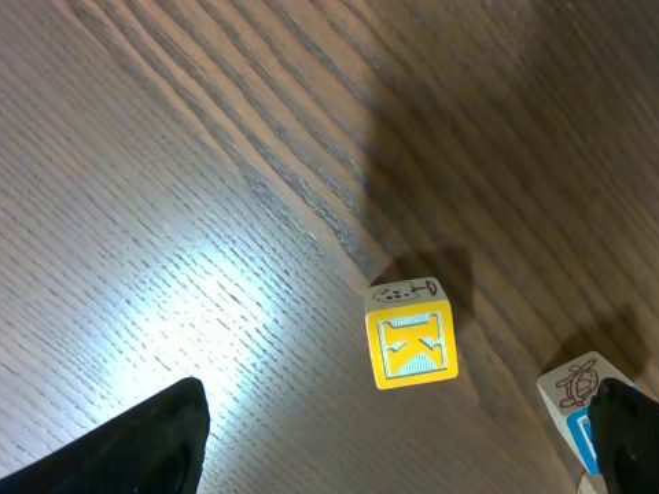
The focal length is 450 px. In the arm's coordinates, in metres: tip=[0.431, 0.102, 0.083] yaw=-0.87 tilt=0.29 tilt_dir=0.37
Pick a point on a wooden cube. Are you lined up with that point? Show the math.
Wooden cube: at (409, 320)
Going straight down, the gripper lands at: (376, 315)
Error right in the image ~ 0.012 m
Error up in the image ~ -0.002 m
Image right, in the arm's axes = (cos(yaw), sin(yaw)) = (cos(-0.87), sin(-0.87)) = (0.645, -0.764)
Image up, in the arm's axes = (-sin(yaw), cos(yaw)) = (0.764, 0.645)
Move = error right * image right + error up * image up = 0.012 * (0.645, -0.764) + (-0.002) * (0.764, 0.645) = (0.006, -0.010) m
New position = tip + move = (0.431, 0.102) + (0.006, -0.010) = (0.437, 0.092) m
Length of the move = sqrt(0.006**2 + (-0.010)**2) = 0.012 m
Lined up (within 0.02 m)? 0.012 < 0.02, so yes
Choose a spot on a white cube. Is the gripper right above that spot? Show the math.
White cube: at (567, 384)
Going straight down, the gripper lands at: (376, 315)
Error right in the image ~ 0.079 m
Error up in the image ~ -0.038 m
Image right, in the arm's axes = (cos(yaw), sin(yaw)) = (cos(-0.87), sin(-0.87)) = (0.645, -0.764)
Image up, in the arm's axes = (-sin(yaw), cos(yaw)) = (0.764, 0.645)
Move = error right * image right + error up * image up = 0.079 * (0.645, -0.764) + (-0.038) * (0.764, 0.645) = (0.022, -0.085) m
New position = tip + move = (0.431, 0.102) + (0.022, -0.085) = (0.453, 0.017) m
Length of the move = sqrt(0.022**2 + (-0.085)**2) = 0.088 m
Lined up (within 0.02 m)? 0.088 >= 0.02, so no
